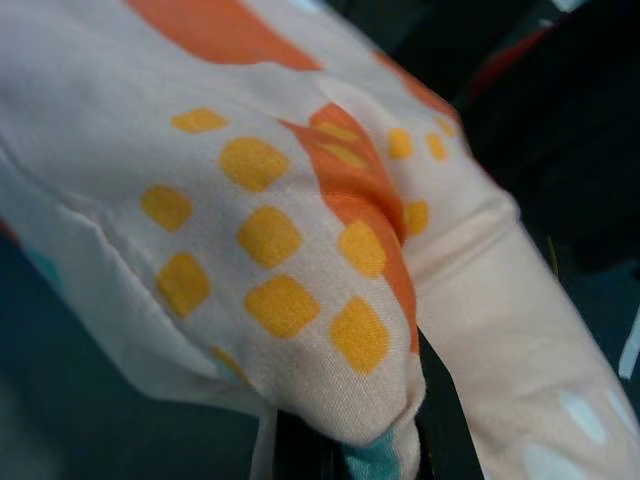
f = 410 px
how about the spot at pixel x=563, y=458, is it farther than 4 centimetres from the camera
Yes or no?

yes

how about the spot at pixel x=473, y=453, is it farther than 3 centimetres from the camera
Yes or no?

yes

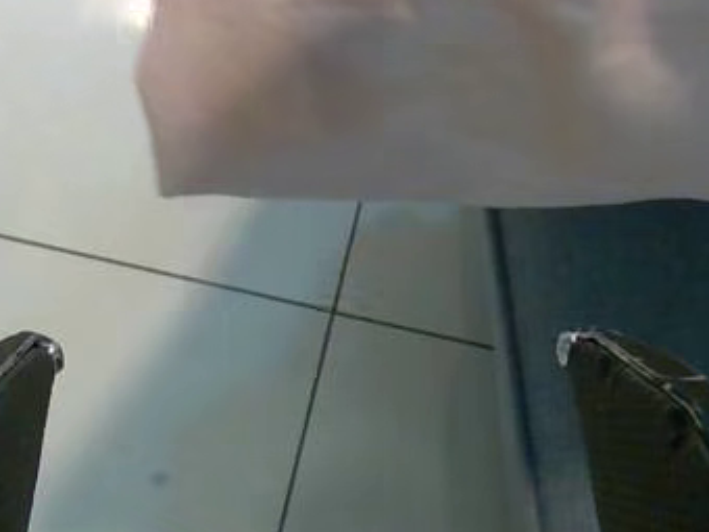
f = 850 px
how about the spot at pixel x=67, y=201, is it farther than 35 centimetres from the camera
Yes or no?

yes

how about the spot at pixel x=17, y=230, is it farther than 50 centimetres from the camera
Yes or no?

yes

